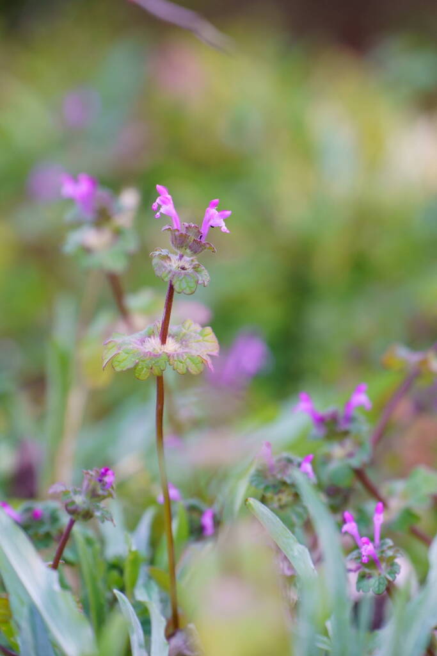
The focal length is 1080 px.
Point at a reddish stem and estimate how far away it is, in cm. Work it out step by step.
Location: (62, 544)
Opposite edges: (53, 569), (72, 517)
Span in the image = sqrt((72 - 53)^2 + (569 - 517)^2) = 55 px
Physical span ≈ 1.5 cm
Depth = focal length * physical span / span in the image = 1080 * 1.5 / 55 = 29.5 cm
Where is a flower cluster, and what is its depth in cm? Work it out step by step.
Location: (372, 554)
Opposite edges: (350, 512), (381, 594)
Span in the image = sqrt((381 - 350)^2 + (594 - 512)^2) = 88 px
Physical span ≈ 2.4 cm
Depth = focal length * physical span / span in the image = 1080 * 2.4 / 88 = 29.5 cm
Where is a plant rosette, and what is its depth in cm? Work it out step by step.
Location: (158, 355)
Opposite edges: (103, 356), (217, 344)
Span in the image = sqrt((217 - 103)^2 + (356 - 344)^2) = 115 px
Physical span ≈ 3.0 cm
Depth = focal length * physical span / span in the image = 1080 * 3.0 / 115 = 28.2 cm
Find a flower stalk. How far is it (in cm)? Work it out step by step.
Location: (164, 468)
Opposite edges: (169, 284), (174, 631)
Span in the image = sqrt((174 - 169)^2 + (631 - 284)^2) = 347 px
Physical span ≈ 9.2 cm
Depth = focal length * physical span / span in the image = 1080 * 9.2 / 347 = 28.6 cm
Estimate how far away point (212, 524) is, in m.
0.340
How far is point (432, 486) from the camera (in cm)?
33.8
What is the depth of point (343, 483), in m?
0.331
